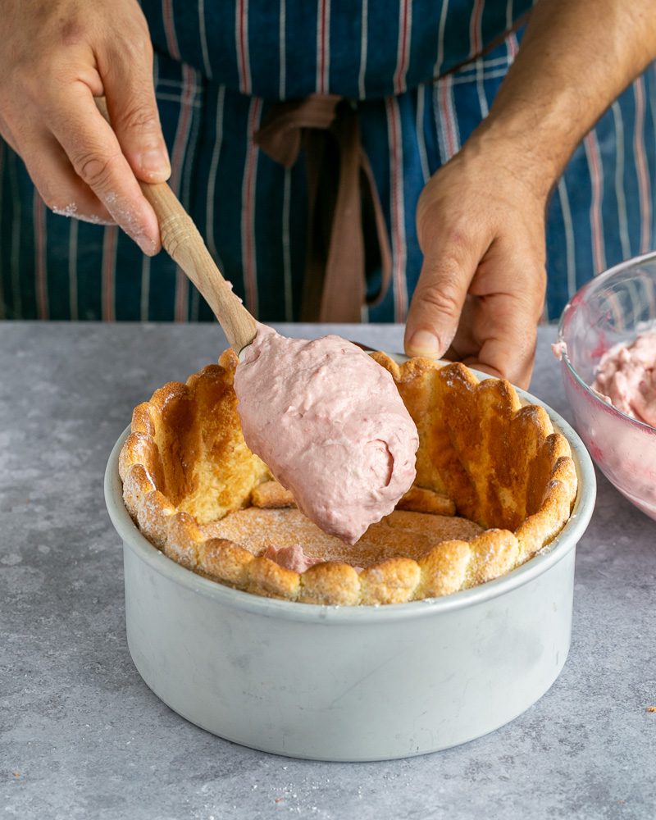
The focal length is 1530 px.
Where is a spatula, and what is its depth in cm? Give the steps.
Position in the image: (197, 260)
Endpoints: (98, 97), (248, 343)
Apparent span = √((248 − 98)² + (343 − 97)²) = 288 px
Actual span ≈ 13.3 cm
Depth = focal length × actual span ÷ apparent span = 1530 × 13.3 ÷ 288 = 70.7 cm
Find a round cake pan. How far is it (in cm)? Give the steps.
Position in the image: (351, 650)
Endpoints: (131, 653), (567, 644)
Apparent span = √((567 − 131)² + (653 − 644)²) = 436 px
Actual span ≈ 17.2 cm
Depth = focal length × actual span ÷ apparent span = 1530 × 17.2 ÷ 436 = 60.4 cm
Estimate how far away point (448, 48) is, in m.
0.935
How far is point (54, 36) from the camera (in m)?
0.737
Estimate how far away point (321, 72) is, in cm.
92.0
